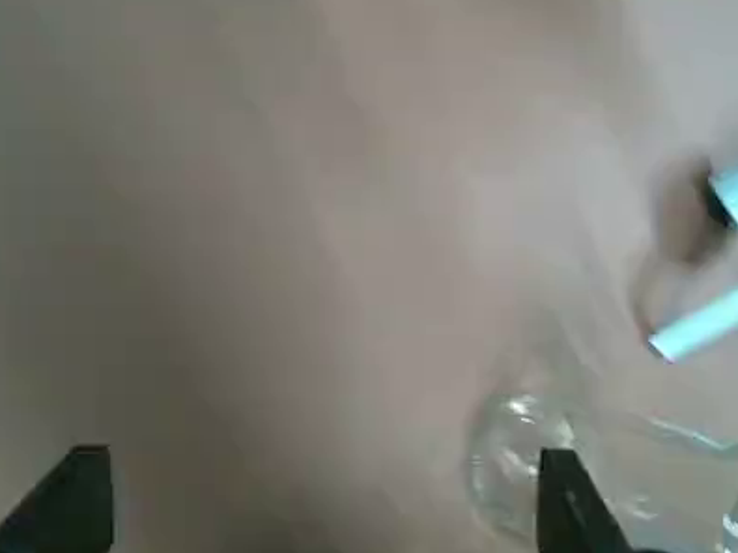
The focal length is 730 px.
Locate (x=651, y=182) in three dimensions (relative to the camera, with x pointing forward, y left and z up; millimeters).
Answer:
(483, -189, 64)

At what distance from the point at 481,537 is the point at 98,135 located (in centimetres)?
29.0

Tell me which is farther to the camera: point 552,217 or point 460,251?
point 552,217

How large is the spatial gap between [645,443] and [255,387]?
0.279 metres

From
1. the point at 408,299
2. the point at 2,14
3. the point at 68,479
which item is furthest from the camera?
the point at 408,299

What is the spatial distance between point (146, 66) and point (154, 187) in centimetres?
5.3

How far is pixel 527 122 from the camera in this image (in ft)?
1.394

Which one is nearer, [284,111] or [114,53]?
[114,53]

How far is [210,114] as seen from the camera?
326 millimetres

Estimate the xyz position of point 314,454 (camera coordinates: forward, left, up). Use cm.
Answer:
(35.6, 2.6, -8.5)

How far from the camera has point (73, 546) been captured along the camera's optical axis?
0.416 feet

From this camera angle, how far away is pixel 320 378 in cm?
35.8

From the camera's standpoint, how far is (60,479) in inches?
4.99

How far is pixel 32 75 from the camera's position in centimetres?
28.8

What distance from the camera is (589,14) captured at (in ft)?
1.480

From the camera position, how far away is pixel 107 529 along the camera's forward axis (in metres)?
0.144

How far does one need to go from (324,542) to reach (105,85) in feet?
0.772

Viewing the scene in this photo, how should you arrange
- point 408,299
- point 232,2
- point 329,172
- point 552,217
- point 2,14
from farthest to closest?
point 552,217
point 408,299
point 329,172
point 232,2
point 2,14

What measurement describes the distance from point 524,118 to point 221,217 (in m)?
0.196

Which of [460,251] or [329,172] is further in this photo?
[460,251]

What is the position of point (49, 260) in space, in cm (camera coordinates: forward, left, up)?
(29.3, 13.0, 0.7)

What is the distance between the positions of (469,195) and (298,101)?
0.114m

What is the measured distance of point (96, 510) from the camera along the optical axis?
0.449 ft
